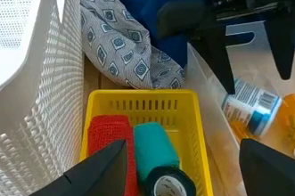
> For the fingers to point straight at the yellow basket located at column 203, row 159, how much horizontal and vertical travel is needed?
0.030m right / 0.084m down
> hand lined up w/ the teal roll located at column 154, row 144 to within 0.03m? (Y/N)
N
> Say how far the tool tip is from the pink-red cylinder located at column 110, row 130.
~0.166m
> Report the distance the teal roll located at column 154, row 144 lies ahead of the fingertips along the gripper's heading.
~0.156m
